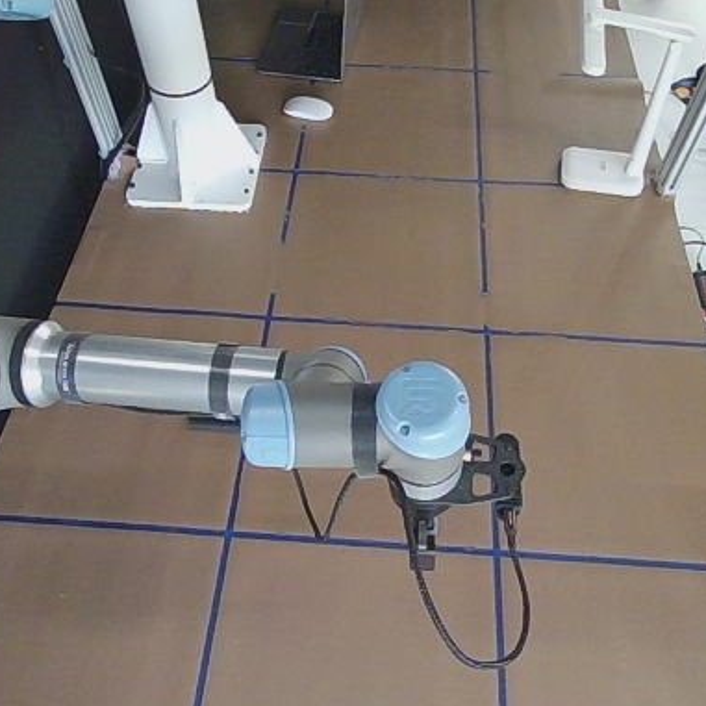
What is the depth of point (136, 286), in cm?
130.1
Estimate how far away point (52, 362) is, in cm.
71.4
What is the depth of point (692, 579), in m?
0.987
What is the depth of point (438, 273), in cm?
131.6
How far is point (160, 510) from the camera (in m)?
1.044
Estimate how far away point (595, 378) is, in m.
1.184
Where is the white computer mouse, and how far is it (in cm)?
(306, 108), 157.4 cm
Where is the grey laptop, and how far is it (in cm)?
(308, 45), 173.8 cm
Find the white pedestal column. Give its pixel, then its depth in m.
(193, 152), 1.381 m
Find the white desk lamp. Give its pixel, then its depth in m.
(588, 169), 1.452 m
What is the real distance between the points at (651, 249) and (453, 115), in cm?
55.0
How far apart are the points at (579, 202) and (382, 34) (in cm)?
73.9
